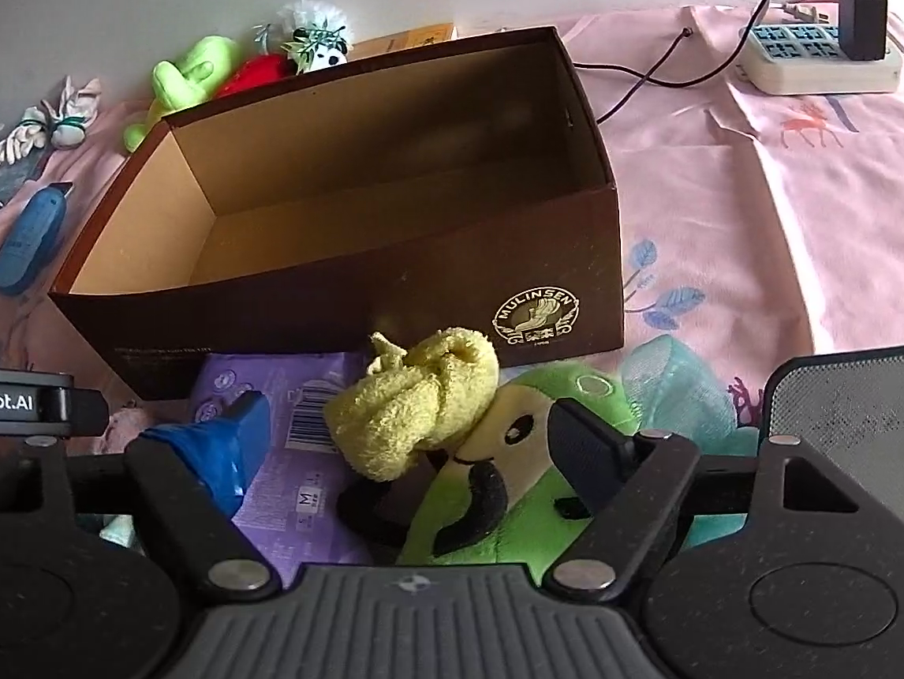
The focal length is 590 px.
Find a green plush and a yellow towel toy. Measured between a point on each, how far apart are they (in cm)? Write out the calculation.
Green plush: pixel (528, 456), depth ≈ 20.4 cm
Yellow towel toy: pixel (418, 409), depth ≈ 21.7 cm
Gap across the image ≈ 4.3 cm
Depth gap = 21.7 - 20.4 = 1.3 cm
Distance = √(gap across the image² + depth gap²) = √(4.3² + 1.3²) = 4.5 cm
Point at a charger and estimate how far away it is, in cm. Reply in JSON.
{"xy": [862, 22], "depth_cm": 37.1}
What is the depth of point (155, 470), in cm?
7.8
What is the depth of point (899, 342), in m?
0.249
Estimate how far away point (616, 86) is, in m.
0.515
